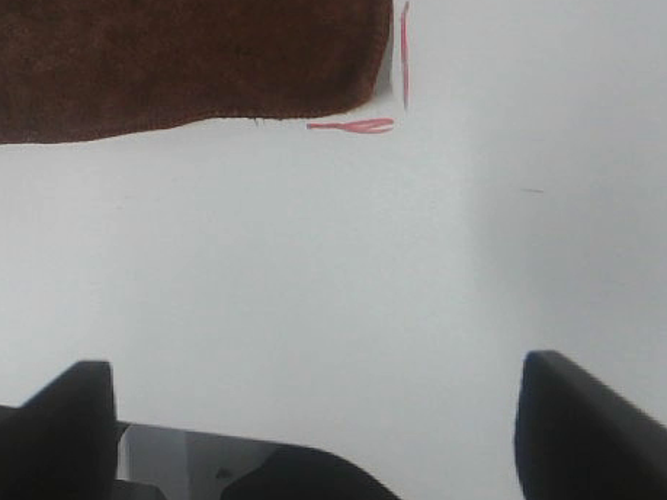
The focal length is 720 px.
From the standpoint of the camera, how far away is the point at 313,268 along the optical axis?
26.4cm

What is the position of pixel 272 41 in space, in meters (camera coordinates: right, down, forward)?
(-0.022, -0.074, 0.256)

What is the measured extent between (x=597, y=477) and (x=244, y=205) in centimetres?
19.5

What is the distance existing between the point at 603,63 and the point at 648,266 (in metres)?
0.062

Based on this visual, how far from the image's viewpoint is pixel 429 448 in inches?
10.01

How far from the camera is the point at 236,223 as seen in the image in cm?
27.5

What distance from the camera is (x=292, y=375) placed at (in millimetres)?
273

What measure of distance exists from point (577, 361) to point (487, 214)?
5.3 cm

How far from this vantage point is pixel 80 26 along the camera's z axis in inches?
11.22

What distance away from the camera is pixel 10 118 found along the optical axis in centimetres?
30.6

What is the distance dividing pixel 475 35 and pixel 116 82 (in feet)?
0.462

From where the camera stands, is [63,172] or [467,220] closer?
[467,220]

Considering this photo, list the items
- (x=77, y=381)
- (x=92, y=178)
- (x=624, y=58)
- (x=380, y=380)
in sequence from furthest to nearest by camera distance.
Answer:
(x=92, y=178), (x=380, y=380), (x=624, y=58), (x=77, y=381)

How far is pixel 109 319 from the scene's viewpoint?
0.996 feet

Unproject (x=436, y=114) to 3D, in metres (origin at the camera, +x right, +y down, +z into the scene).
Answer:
(0.034, -0.045, 0.240)

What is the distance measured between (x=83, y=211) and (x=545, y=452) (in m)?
0.240

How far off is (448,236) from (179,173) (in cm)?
10.9

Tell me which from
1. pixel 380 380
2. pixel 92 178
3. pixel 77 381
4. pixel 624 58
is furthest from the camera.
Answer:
pixel 92 178

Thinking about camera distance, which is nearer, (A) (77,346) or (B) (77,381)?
(B) (77,381)

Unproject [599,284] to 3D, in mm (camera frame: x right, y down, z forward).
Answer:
(81, 10, 226)

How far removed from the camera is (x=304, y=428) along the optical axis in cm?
27.3

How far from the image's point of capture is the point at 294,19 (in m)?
0.252
